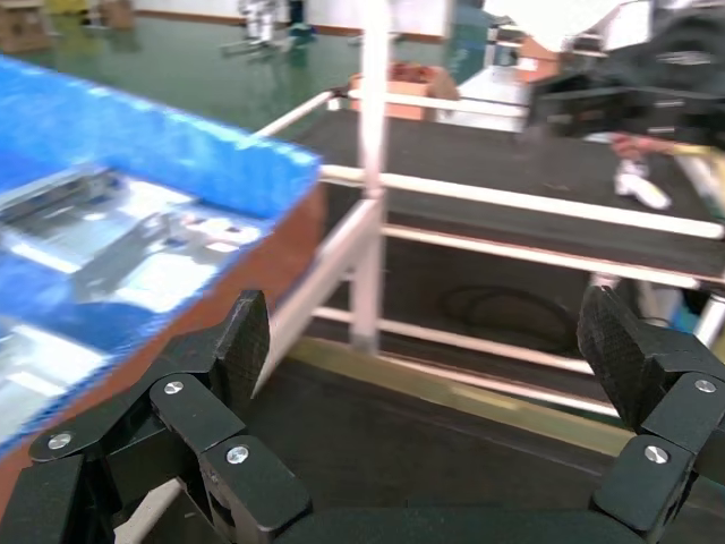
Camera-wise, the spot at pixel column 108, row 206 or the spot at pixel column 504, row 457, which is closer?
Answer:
The spot at pixel column 108, row 206.
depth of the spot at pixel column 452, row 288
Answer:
56.5 inches.
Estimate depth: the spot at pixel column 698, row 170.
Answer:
43.5 inches.
